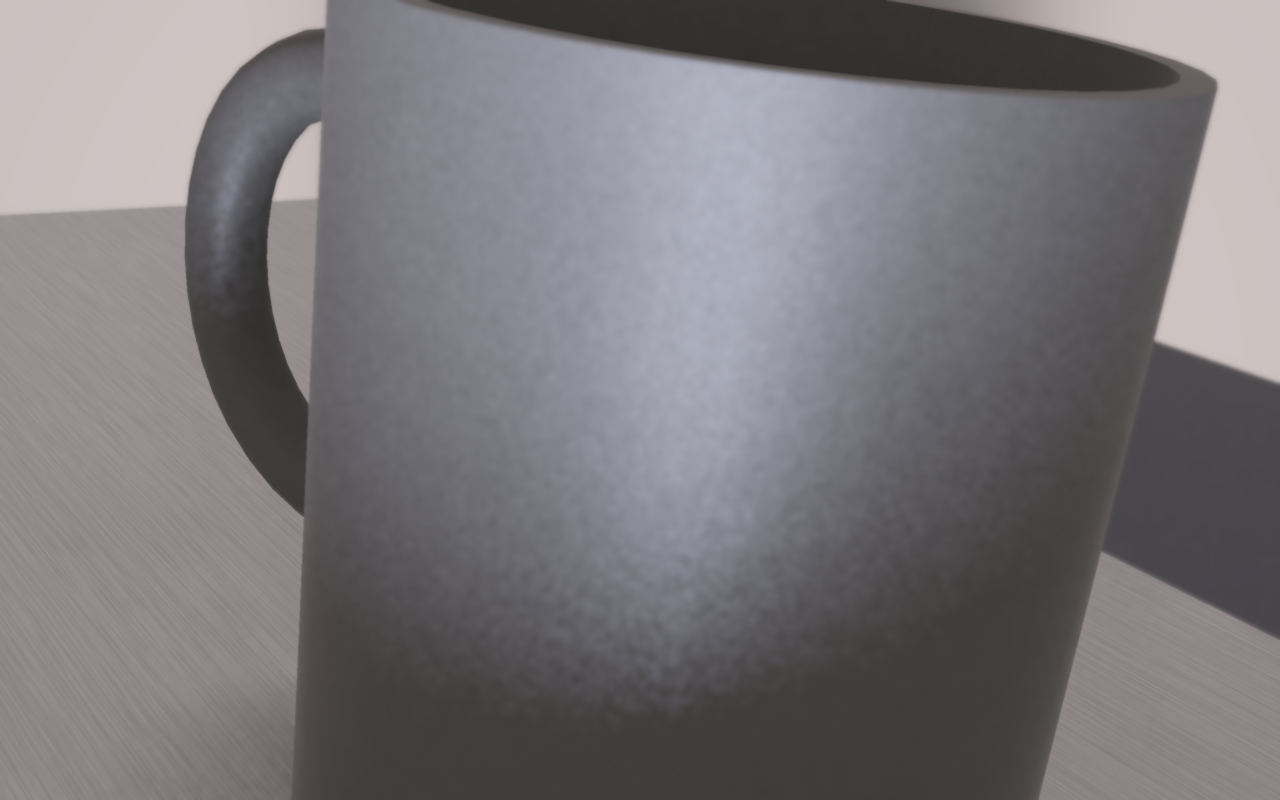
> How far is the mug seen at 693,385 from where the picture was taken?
approx. 10.4 centimetres
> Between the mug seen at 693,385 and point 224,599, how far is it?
approx. 10.9 centimetres
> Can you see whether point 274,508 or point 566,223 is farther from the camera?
point 274,508
